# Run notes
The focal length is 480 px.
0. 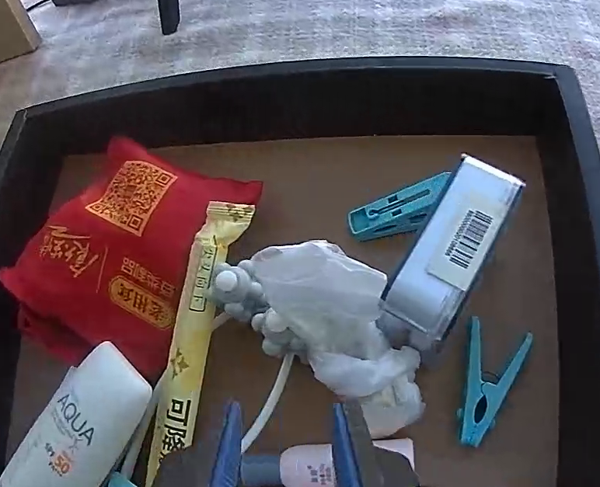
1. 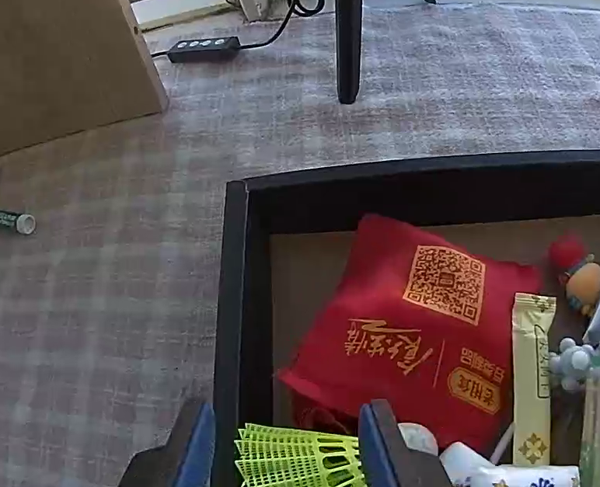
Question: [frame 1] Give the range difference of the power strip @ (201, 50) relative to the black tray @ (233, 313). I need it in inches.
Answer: 6.4 inches

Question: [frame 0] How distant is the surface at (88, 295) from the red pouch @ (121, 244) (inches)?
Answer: 1.1 inches

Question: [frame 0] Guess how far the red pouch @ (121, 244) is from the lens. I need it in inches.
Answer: 7.9 inches

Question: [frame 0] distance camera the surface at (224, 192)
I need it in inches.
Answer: 8.7 inches

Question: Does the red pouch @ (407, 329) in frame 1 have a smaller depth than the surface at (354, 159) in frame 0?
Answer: yes

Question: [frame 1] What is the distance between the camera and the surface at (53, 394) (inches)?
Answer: 10.5 inches

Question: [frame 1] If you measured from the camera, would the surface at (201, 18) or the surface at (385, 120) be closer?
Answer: the surface at (385, 120)

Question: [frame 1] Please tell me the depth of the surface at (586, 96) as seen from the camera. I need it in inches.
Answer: 12.0 inches

